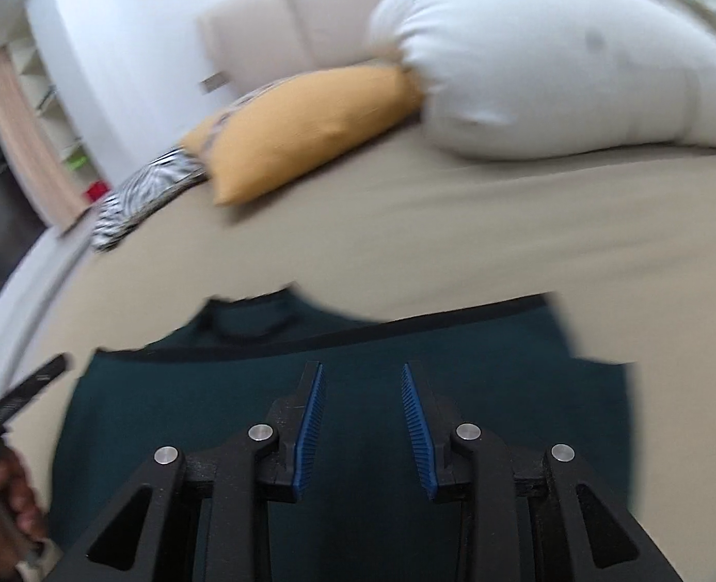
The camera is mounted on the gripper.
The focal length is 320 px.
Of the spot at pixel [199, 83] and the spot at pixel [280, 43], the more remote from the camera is the spot at pixel [199, 83].
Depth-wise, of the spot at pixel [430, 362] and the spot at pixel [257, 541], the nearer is the spot at pixel [257, 541].
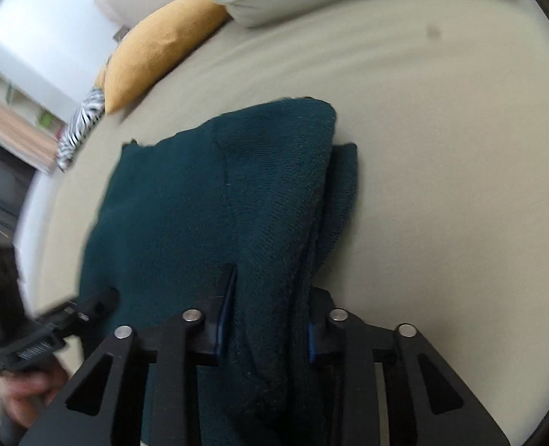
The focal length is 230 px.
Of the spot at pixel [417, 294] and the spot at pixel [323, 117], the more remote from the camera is the spot at pixel [323, 117].
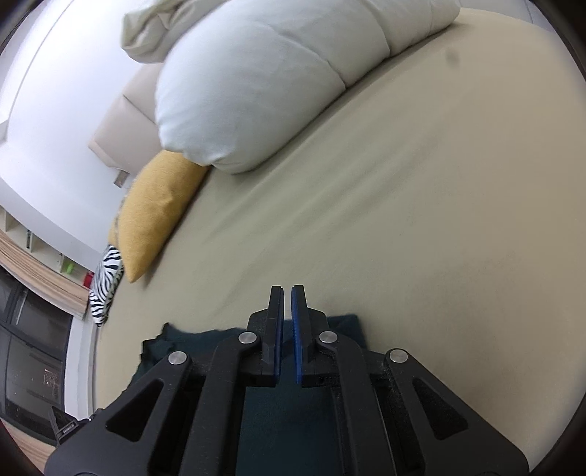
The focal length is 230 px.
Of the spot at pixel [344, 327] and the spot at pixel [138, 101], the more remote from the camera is the spot at pixel [138, 101].
